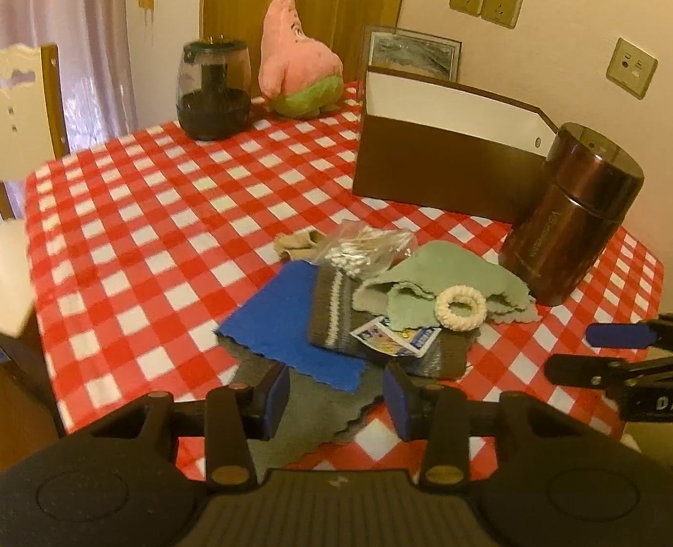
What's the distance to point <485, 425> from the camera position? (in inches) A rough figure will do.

Its depth is about 3 inches.

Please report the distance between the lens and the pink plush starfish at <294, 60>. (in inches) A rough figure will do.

Looks like 21 inches.

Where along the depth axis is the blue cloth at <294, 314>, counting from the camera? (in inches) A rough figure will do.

The blue cloth at <294, 314> sits about 12 inches away.

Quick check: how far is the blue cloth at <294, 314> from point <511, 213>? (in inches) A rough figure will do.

I'd say 14 inches.

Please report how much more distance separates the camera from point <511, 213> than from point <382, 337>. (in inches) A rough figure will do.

By about 8 inches.

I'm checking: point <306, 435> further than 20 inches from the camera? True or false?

False.

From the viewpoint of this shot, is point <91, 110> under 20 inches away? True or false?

False.

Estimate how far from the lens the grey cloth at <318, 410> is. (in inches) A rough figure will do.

Somewhere near 10 inches.

